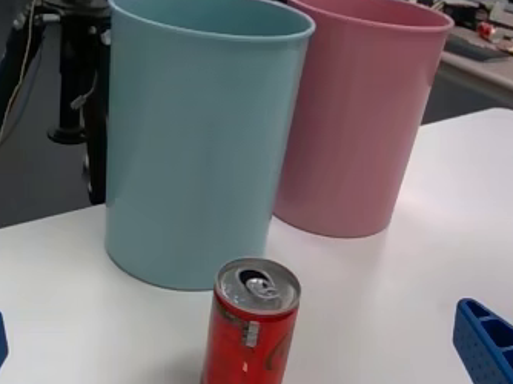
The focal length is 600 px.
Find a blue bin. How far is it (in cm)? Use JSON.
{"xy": [198, 135], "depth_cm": 44.2}
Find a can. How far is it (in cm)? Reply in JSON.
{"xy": [249, 347], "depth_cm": 34.9}
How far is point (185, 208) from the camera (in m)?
0.470
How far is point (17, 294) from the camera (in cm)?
47.5
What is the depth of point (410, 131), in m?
0.589
